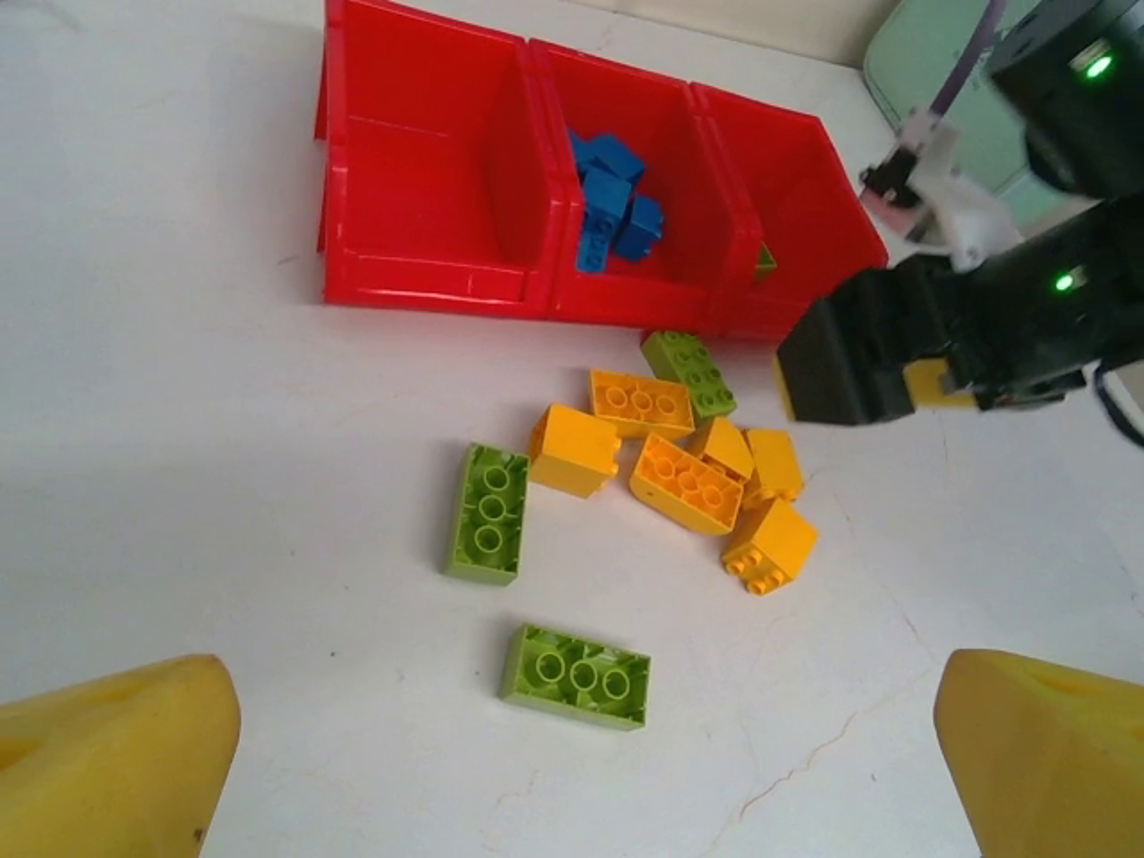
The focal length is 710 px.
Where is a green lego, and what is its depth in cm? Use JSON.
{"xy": [494, 478], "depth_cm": 34.8}
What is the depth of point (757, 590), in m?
0.390
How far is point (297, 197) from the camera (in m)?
0.406
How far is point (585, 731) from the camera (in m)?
0.322
